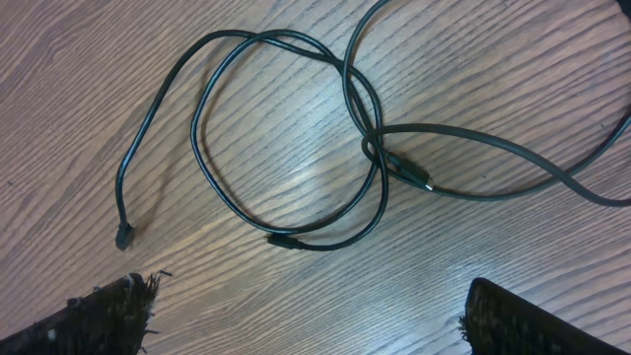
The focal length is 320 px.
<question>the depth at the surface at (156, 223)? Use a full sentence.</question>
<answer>The z-distance from the camera to the surface at (156, 223) is 29.2 centimetres.</answer>
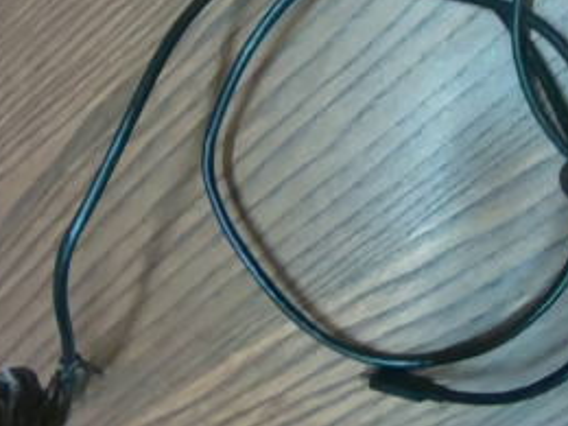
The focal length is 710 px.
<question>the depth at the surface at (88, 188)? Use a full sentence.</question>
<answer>The z-distance from the camera to the surface at (88, 188) is 32.6 centimetres.</answer>
